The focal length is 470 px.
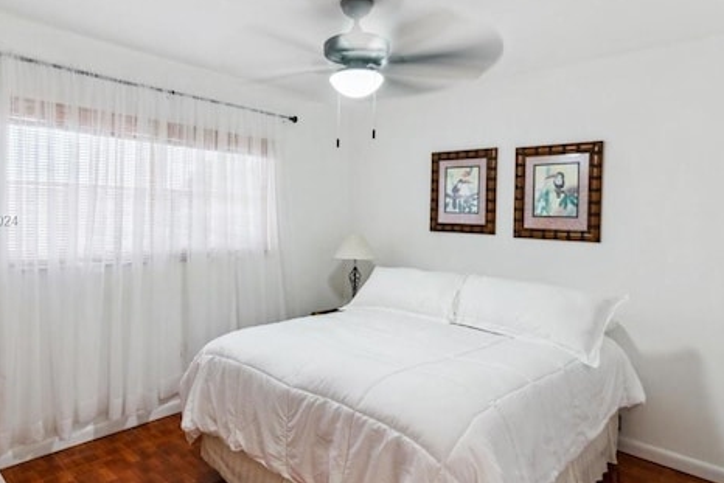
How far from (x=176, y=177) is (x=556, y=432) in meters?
2.57

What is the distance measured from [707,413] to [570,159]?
1588 millimetres

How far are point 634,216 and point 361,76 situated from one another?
193 centimetres

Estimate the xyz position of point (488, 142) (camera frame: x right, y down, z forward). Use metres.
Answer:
(0.90, -0.73, 3.48)

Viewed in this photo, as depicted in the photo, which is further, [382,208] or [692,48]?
[382,208]

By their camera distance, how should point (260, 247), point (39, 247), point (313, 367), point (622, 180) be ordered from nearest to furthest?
point (313, 367)
point (39, 247)
point (622, 180)
point (260, 247)

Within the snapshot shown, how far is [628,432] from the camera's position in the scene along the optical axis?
9.91 ft

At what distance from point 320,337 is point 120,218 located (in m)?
1.46

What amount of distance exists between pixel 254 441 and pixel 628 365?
2056mm

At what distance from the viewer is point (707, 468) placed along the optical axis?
2770 millimetres

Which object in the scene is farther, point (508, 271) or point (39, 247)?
point (508, 271)

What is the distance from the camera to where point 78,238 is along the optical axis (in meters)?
2.59

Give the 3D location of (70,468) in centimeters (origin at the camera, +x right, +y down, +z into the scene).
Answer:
(-158, 122, 245)

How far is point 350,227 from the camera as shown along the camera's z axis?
439 cm

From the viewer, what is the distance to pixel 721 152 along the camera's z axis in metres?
2.68

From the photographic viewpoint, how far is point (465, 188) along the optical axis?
3.59m

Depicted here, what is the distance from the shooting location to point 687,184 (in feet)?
9.13

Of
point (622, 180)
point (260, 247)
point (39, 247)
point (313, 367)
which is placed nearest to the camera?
point (313, 367)

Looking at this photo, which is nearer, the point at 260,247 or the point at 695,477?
the point at 695,477

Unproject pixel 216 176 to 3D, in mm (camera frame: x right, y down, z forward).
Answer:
(-1045, -469, 3246)

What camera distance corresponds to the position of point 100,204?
267 centimetres

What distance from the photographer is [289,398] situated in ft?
6.37

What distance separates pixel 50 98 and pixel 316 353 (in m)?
2.02
